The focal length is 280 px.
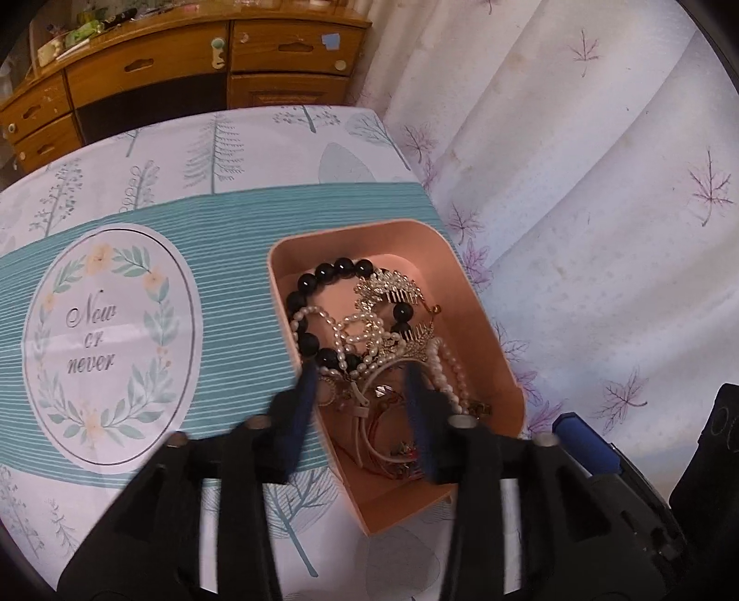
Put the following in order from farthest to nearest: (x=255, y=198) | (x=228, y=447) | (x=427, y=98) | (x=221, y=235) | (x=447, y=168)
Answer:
(x=427, y=98), (x=447, y=168), (x=255, y=198), (x=221, y=235), (x=228, y=447)

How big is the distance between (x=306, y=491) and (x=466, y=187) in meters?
0.435

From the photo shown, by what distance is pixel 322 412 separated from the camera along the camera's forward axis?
170 millimetres

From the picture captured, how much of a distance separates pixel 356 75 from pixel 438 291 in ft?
2.397

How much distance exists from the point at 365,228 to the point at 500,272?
23.3 centimetres

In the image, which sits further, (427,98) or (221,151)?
(427,98)

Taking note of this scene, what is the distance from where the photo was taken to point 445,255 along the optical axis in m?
0.205

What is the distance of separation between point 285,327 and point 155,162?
0.244 metres

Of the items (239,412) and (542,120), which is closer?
(239,412)

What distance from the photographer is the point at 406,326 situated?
199 millimetres

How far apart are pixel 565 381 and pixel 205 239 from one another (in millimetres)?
440

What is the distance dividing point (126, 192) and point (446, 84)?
49.9 centimetres

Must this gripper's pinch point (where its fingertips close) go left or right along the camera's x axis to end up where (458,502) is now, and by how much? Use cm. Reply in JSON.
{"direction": "right", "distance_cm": 2.2}

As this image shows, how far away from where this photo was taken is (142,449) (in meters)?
0.123

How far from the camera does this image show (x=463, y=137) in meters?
0.357

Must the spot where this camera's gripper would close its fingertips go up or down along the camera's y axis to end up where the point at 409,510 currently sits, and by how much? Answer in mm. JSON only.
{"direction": "down", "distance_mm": 84}

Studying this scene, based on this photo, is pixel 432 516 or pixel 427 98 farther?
pixel 427 98

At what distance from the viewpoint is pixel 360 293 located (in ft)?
0.625

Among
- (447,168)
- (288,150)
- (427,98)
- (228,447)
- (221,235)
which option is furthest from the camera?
(427,98)

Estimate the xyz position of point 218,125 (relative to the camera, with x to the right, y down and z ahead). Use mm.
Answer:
(-168, -192, 260)

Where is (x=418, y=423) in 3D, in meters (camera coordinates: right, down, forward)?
(0.018, 0.043, 0.084)

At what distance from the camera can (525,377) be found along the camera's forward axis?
35.7 cm

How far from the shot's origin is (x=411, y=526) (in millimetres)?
148

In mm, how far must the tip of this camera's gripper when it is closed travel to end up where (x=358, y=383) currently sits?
33

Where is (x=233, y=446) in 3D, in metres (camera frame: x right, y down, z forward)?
(-0.035, 0.042, 0.063)

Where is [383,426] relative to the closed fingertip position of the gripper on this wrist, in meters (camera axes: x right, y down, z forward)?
(0.015, 0.056, 0.046)

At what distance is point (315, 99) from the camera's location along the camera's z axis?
68.2 cm
